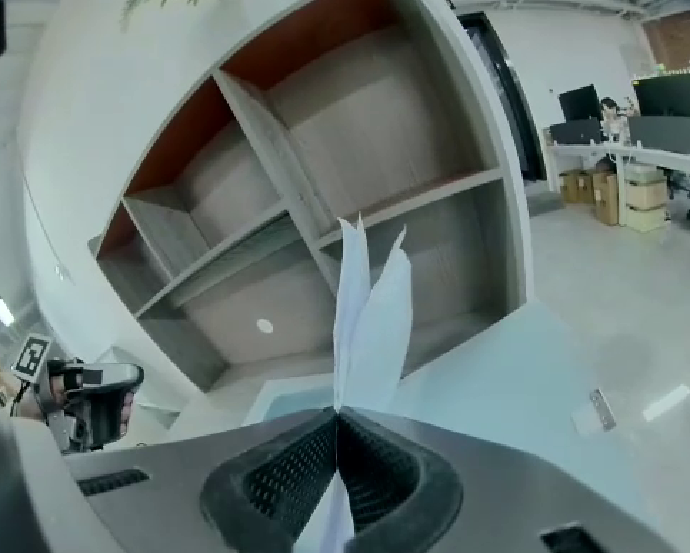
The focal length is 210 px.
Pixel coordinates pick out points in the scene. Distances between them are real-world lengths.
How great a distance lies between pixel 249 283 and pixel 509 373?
1.749ft

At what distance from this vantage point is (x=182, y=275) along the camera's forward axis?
35.9 centimetres

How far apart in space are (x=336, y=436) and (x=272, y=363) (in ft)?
1.867

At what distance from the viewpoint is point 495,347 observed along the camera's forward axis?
0.795ft

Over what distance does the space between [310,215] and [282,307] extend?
29.0 cm

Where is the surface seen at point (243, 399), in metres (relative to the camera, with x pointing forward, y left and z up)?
(0.492, 0.278, -0.328)

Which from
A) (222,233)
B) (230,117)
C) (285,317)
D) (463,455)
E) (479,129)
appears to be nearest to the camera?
(463,455)

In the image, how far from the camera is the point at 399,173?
1.146ft

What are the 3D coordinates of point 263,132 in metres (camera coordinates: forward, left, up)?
(0.261, 0.108, 0.199)

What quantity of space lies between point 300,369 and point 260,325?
16.7cm

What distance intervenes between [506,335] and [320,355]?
425 mm

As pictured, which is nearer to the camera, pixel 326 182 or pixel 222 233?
pixel 326 182

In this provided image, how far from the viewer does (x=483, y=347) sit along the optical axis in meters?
0.258

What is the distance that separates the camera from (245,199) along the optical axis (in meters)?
0.412

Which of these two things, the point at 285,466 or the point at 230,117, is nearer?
the point at 285,466

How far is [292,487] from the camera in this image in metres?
0.059

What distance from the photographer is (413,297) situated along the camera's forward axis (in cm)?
44.5

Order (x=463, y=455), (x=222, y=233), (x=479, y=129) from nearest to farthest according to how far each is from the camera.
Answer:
(x=463, y=455)
(x=479, y=129)
(x=222, y=233)

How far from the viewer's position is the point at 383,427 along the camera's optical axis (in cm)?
7.6

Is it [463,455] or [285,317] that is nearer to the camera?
[463,455]

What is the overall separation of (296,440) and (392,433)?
0.126 feet

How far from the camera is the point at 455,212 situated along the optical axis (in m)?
0.354

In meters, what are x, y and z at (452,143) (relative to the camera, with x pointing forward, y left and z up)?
(0.309, -0.172, 0.219)
